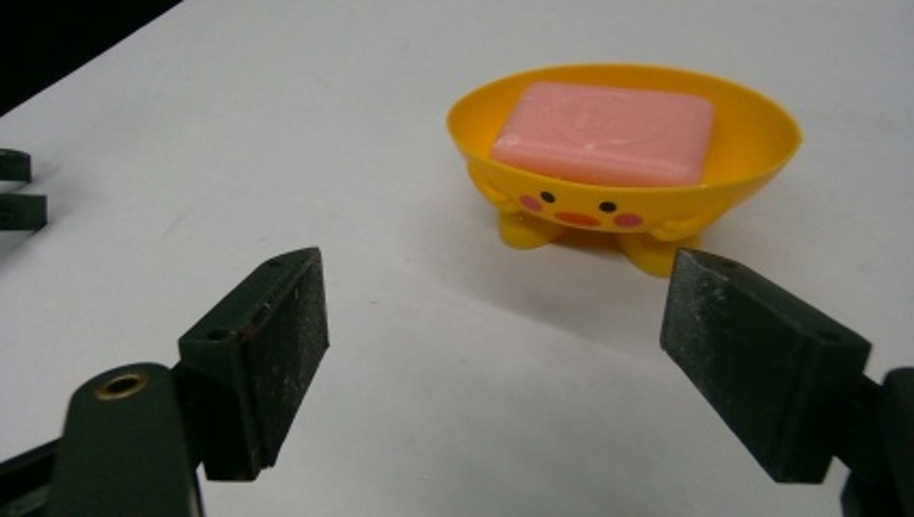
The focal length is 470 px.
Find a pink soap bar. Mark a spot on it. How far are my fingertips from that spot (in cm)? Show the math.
Where the fingertips would meet: at (493, 285), depth: about 11.2 cm
Pink soap bar: at (598, 134), depth: about 17.2 cm
Ahead = object depth - fingertip depth = 17.2 - 11.2 = 6.0 cm
Right of the fingertips: about 4.3 cm
Down from the fingertips: about -5.2 cm
Total distance = sqrt(ahead^2 + right^2 + down^2) = sqrt(6.0^2 + 4.3^2 + (-5.2)^2) = 9.0 cm
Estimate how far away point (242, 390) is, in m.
0.068
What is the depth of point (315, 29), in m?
0.421
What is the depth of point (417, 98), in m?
0.316
